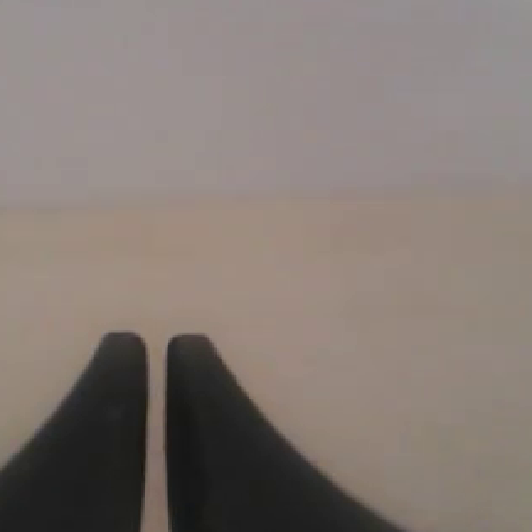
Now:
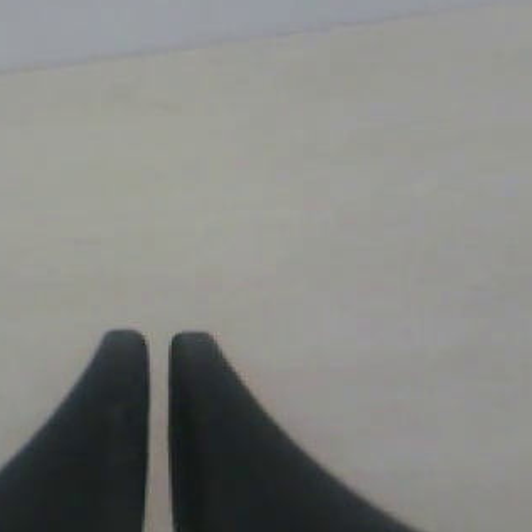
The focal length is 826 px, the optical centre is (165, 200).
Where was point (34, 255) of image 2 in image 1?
[34, 390]
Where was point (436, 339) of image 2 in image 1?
[427, 515]
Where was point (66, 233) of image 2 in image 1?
[67, 370]
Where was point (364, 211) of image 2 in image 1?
[359, 373]
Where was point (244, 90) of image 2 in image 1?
[248, 238]
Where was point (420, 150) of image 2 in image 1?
[415, 315]
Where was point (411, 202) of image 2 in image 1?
[405, 368]
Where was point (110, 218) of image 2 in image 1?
hidden
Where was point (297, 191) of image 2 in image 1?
[295, 346]
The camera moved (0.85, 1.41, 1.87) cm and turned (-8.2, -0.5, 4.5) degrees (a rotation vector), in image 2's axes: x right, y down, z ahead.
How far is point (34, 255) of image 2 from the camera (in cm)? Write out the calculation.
Match in image 1: (34, 390)
Lens distortion: small
With the camera's turn undone = (34, 390) rotated by (8.2, 0.5, -4.5) degrees = (55, 278)
Shift in y = 278 − 255 = 23 px
Pixels from centre = 278 − 200 = 78 px
Depth = (focal length × move down − pixels from centre × move ahead) / shift = (826 × 1.41 − 78 × 1.87) / 23 = (1164.66 − 145.86) / 23 = 1018.8 / 23 = 44.3 cm
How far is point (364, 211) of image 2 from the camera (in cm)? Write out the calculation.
Match in image 1: (359, 373)
Lens distortion: small
With the camera's turn undone = (359, 373) rotated by (8.2, 0.5, -4.5) degrees = (371, 237)
Shift in y = 237 − 211 = 26 px
Pixels from centre = 237 − 200 = 37 px
Depth = (focal length × move down − pixels from centre × move ahead) / shift = (826 × 1.41 − 37 × 1.87) / 26 = (1164.66 − 69.19) / 26 = 1095.47 / 26 = 42.1 cm
